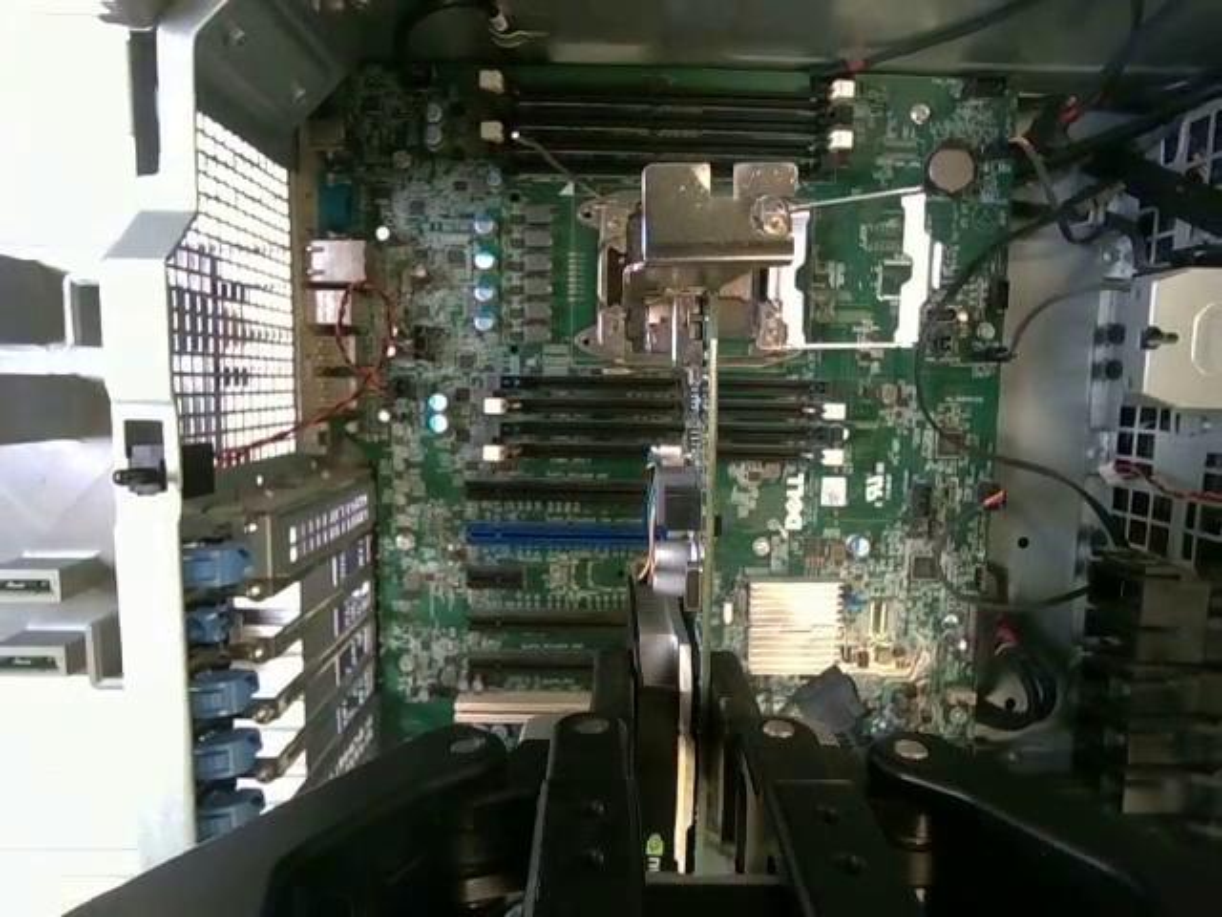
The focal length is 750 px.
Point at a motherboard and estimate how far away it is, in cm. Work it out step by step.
Pixel: (531, 400)
Edges: (366, 399), (996, 403)
Apparent size = √((996 − 366)² + (403 − 399)²) = 630 px
True size ≈ 28.7 cm
Depth = focal length × true size / apparent size = 750 × 28.7 / 630 = 34.2 cm
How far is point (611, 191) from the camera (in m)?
0.330
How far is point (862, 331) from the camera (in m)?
0.339
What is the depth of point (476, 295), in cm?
32.8
